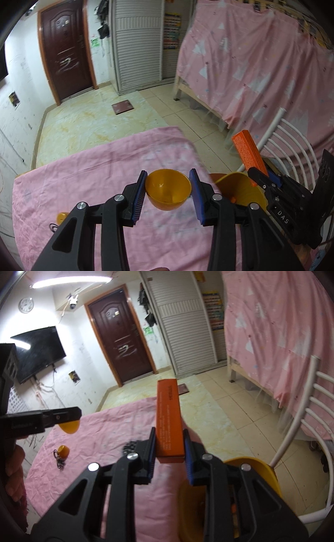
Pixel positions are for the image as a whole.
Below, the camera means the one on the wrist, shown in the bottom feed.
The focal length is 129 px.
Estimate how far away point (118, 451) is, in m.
0.227
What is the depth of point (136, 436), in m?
0.251
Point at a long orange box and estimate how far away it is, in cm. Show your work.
Pixel: (169, 417)
Opposite edges: (155, 421), (181, 420)
Apparent size = √((181 − 155)² + (421 − 420)²) = 26 px
Physical size ≈ 2.3 cm
Distance from the camera = focal length × physical size / apparent size = 129 × 2.3 / 26 = 11.4 cm
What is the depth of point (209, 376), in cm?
192.0
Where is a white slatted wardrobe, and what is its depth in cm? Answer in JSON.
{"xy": [184, 325], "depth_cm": 165.7}
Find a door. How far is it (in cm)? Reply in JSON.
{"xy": [123, 340], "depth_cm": 226.2}
